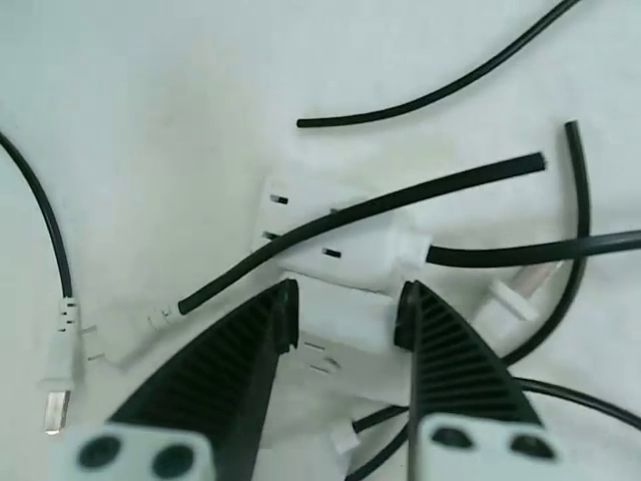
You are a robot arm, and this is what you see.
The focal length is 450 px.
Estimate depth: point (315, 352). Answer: 15.2 cm
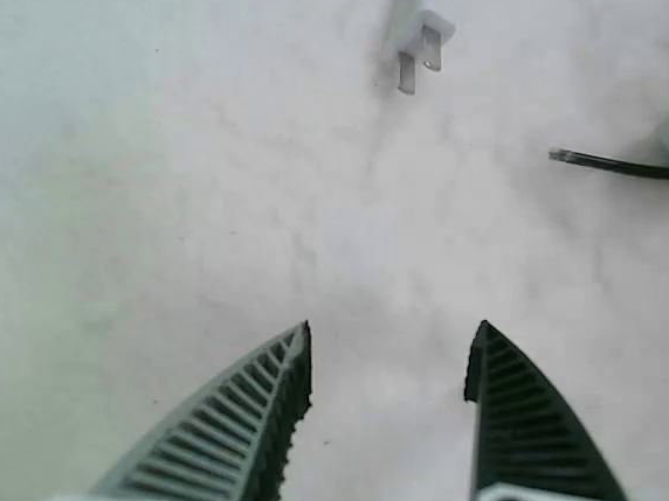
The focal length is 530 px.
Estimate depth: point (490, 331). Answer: 12.9 cm
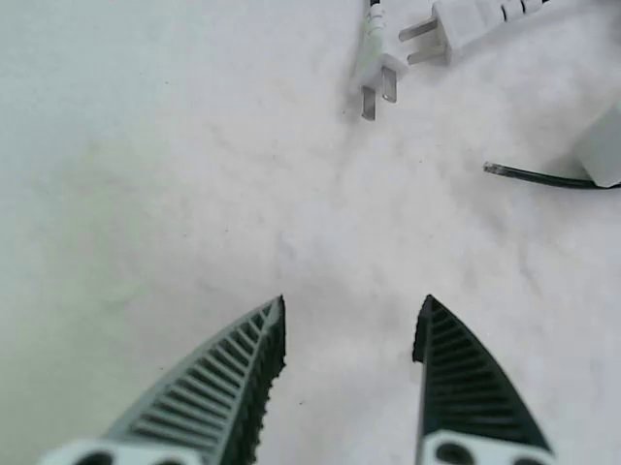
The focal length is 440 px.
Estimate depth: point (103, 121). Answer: 19.5 cm
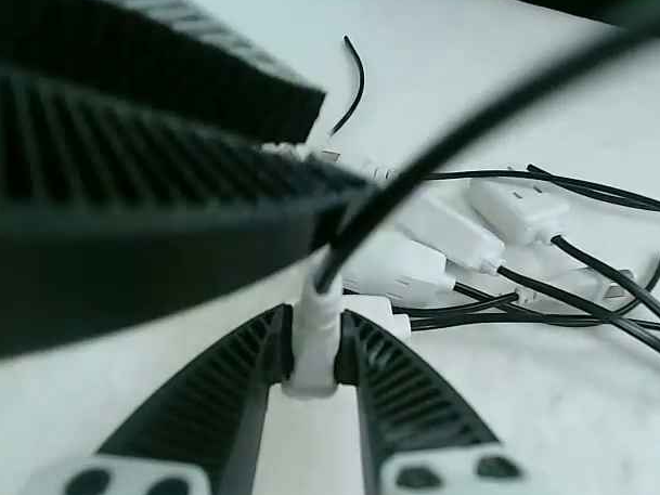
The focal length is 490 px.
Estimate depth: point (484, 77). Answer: 36.5 cm
